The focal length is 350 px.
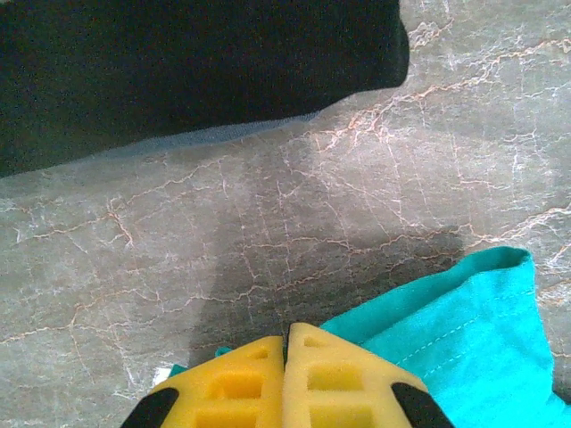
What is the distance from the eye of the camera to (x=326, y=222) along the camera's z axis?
0.501ft

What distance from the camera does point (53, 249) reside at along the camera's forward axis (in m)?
0.153

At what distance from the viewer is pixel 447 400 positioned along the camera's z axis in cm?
10.4

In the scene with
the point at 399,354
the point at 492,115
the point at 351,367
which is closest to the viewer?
the point at 351,367

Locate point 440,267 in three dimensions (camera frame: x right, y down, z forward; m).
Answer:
(0.071, 0.024, 0.156)

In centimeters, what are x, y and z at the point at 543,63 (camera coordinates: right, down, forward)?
(10.9, -6.3, 14.5)

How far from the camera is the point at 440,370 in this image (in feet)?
0.339

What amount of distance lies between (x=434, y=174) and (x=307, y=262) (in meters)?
0.067

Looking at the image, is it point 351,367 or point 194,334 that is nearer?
point 351,367

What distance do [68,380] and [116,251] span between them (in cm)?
6.7

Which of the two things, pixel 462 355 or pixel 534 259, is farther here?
pixel 534 259

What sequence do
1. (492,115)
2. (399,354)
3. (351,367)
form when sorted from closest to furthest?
(351,367) < (399,354) < (492,115)

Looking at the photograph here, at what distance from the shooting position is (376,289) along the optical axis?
15.8 centimetres

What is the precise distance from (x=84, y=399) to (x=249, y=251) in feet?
0.348

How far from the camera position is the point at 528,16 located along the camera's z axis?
0.142m

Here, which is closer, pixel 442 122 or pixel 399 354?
pixel 399 354

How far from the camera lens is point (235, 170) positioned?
14.9cm

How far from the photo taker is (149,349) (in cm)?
16.0

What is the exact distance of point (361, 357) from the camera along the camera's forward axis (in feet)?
0.227

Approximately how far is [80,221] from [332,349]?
0.420ft

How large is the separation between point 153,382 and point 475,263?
0.484 ft

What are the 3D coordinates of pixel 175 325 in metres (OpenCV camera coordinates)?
(-0.048, 0.050, 0.158)

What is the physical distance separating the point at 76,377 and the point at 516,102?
23.1 cm
